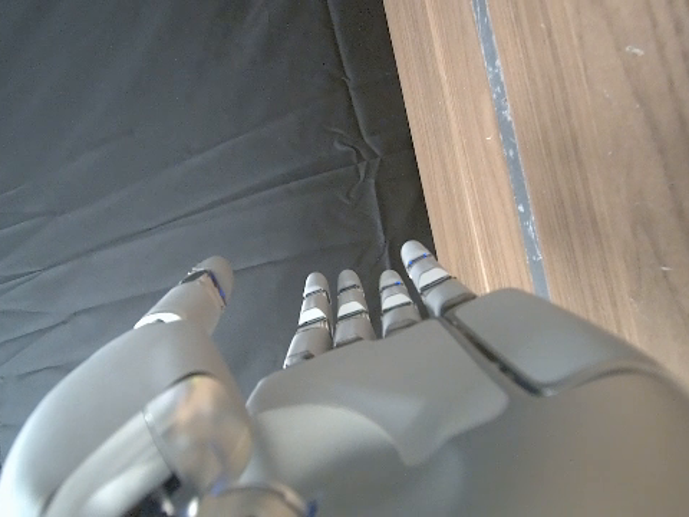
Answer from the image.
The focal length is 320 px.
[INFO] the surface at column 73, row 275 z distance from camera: 50.3 cm
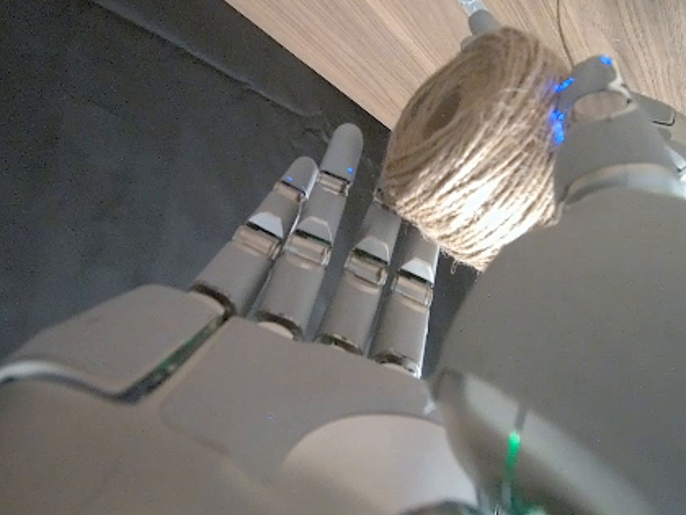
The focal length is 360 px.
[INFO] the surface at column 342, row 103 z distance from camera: 59.4 cm
